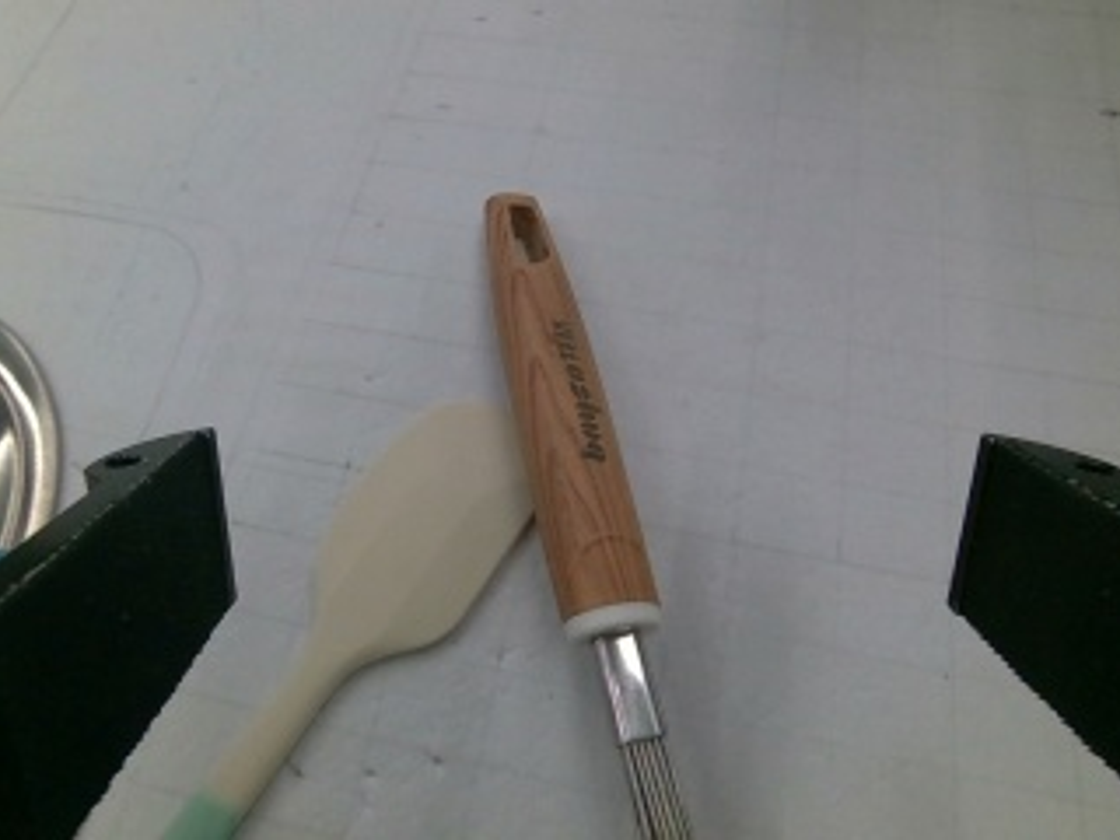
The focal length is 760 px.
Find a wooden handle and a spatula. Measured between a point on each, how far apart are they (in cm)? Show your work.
Wooden handle: pixel (568, 435), depth ≈ 16.5 cm
Spatula: pixel (435, 512), depth ≈ 18.2 cm
Difference in the image plane ≈ 3.6 cm
Depth difference = 18.2 - 16.5 = 1.7 cm
Straight-line distance = sqrt(difference in the image plane^2 + depth difference^2) = sqrt(3.6^2 + 1.7^2) = 4.0 cm
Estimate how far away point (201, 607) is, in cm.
8.7
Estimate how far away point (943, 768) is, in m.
0.15
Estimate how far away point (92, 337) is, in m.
0.21
